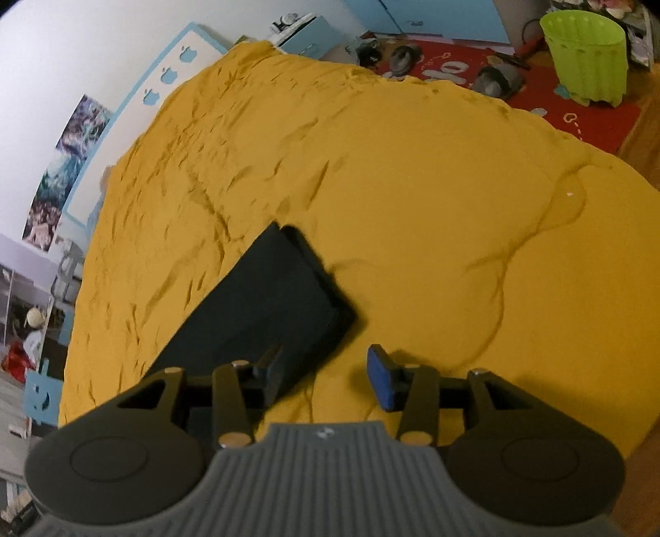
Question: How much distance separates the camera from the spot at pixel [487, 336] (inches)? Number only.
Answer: 5.8

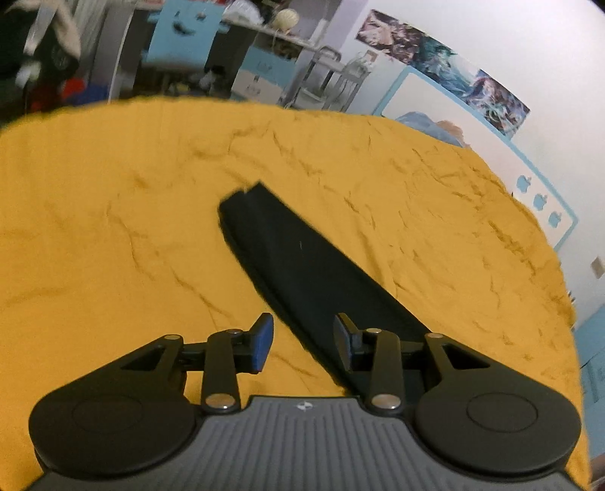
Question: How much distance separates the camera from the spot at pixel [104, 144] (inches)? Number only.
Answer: 10.8

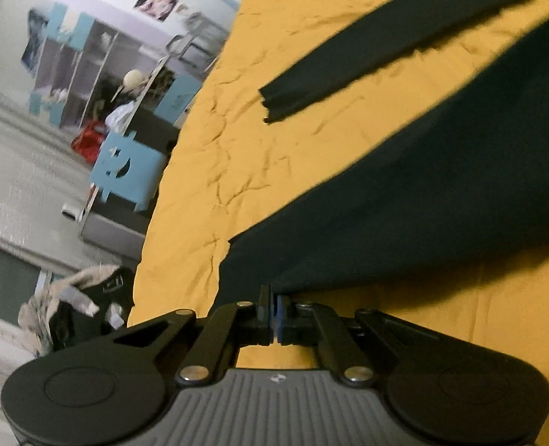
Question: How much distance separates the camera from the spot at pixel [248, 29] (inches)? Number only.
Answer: 26.2

